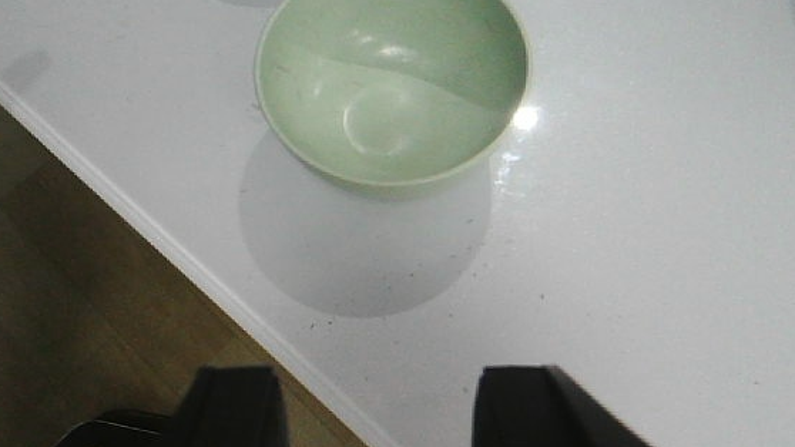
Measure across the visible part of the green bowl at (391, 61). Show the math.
Real span ≈ 12.7 cm
Edges: (255, 71), (526, 71)
Apparent span = 526 - 255 = 271 px
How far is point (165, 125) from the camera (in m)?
0.400
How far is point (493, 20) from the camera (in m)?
0.349
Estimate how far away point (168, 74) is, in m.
0.413
